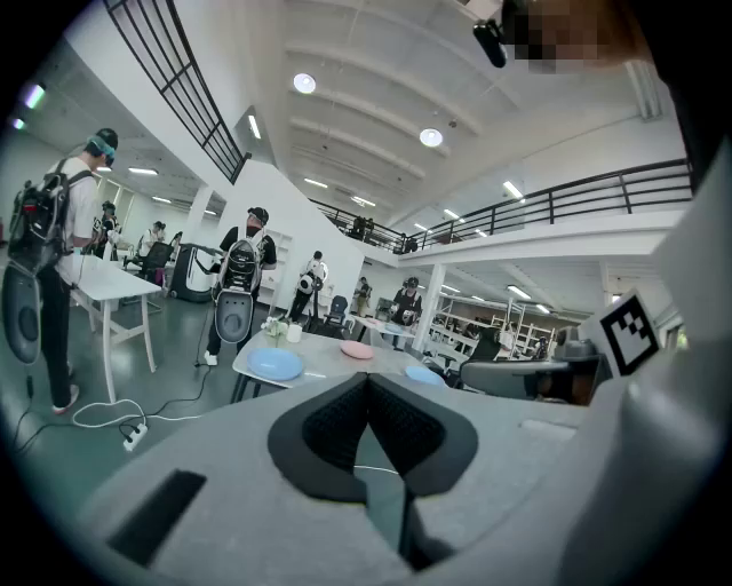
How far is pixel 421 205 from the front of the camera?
6.12 metres

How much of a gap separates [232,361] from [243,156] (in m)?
5.53

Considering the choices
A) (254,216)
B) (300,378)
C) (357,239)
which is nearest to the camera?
(300,378)

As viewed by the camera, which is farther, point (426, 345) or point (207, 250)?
point (426, 345)

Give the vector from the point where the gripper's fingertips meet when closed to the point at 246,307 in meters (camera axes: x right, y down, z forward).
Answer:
(-1.080, 0.122, 1.248)

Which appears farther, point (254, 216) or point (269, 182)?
point (269, 182)

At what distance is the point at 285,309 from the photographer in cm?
404.7

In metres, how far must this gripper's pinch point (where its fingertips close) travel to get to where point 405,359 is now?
1.29

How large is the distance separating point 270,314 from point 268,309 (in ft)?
1.36

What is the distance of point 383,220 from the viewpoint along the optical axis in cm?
880.2

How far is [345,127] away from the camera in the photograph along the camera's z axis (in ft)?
15.15

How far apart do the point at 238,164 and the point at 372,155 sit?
4581 mm

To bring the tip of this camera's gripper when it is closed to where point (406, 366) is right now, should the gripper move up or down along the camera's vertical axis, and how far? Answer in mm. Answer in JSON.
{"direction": "down", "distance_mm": 498}

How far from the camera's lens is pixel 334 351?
1.05 m

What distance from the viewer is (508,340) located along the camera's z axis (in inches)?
61.75

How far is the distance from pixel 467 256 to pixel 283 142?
733.0cm

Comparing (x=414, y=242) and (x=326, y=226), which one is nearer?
(x=326, y=226)

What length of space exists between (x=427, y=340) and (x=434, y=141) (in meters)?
4.99

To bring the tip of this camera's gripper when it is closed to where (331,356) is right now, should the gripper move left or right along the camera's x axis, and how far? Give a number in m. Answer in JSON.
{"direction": "left", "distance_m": 0.216}

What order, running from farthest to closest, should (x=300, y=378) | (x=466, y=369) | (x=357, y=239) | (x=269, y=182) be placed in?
(x=357, y=239), (x=269, y=182), (x=300, y=378), (x=466, y=369)

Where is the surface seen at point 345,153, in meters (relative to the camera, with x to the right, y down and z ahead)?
(-0.802, -5.299, 5.793)

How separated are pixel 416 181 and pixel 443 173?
146.2cm

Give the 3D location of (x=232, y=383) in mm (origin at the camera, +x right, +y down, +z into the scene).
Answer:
(-1258, 910, 1259)

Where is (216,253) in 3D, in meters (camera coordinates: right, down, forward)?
(-3.266, -0.748, 3.035)

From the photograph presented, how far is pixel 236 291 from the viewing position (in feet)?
4.21

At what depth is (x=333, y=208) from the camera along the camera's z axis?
5.99 meters

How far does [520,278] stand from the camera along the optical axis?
3.33 m
